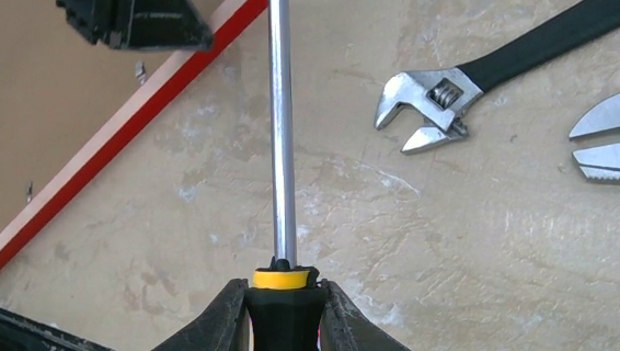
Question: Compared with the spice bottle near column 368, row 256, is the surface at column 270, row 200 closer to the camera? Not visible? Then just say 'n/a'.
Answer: n/a

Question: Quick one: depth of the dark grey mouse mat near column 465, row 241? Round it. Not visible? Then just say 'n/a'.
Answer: n/a

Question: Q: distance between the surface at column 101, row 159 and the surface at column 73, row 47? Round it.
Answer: 5 in

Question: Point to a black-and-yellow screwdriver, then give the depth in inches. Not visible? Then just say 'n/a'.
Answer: column 280, row 104, 5 in

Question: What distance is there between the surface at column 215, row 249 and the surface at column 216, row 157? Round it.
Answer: 3 in

